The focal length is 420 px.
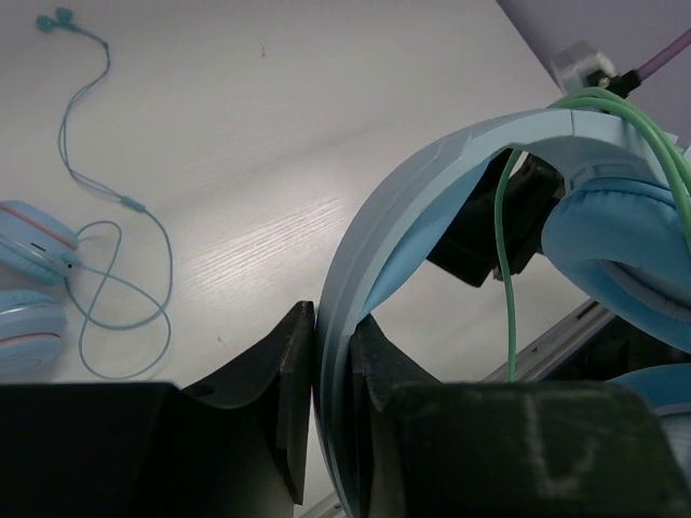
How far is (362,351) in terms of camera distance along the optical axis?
9.7 cm

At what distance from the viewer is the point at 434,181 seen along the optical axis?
11.9cm

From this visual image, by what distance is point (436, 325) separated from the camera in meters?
0.511

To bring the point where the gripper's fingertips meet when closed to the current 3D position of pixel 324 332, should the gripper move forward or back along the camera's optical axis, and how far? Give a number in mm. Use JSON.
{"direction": "back", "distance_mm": 29}

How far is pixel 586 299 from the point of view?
58.8 centimetres

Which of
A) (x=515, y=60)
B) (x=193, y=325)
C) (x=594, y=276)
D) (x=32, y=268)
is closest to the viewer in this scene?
(x=594, y=276)

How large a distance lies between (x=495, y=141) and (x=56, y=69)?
54.5 centimetres

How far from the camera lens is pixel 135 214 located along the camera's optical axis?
45.1 cm

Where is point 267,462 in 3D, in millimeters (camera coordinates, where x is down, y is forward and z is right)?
(30, 64, -12)

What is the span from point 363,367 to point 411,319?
16.73 inches

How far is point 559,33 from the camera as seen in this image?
0.689 metres

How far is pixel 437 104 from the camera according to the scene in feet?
2.040

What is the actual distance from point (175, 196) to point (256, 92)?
17.9cm

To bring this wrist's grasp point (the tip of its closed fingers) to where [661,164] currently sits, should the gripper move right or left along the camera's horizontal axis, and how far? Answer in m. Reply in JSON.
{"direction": "right", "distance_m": 0.107}

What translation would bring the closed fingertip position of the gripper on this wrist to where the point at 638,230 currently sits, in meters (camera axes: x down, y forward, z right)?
(-0.029, 0.002, 0.111)

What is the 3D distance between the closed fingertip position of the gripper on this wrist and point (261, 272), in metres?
0.334

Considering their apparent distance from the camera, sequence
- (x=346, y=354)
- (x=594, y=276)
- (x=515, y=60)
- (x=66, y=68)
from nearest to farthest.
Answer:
(x=346, y=354), (x=594, y=276), (x=66, y=68), (x=515, y=60)

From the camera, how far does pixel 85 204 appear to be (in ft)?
1.440

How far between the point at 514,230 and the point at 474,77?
0.478m

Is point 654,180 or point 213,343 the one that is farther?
point 213,343

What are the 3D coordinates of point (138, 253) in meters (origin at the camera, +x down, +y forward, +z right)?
(-0.013, 0.439, -0.220)

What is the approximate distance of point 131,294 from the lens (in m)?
0.425

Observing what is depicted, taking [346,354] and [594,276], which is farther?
[594,276]

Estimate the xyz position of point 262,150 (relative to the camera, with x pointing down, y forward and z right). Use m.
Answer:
(-0.141, 0.518, -0.105)

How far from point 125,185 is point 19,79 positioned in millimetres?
166

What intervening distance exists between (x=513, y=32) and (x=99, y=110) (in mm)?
658

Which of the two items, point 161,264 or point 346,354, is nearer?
point 346,354
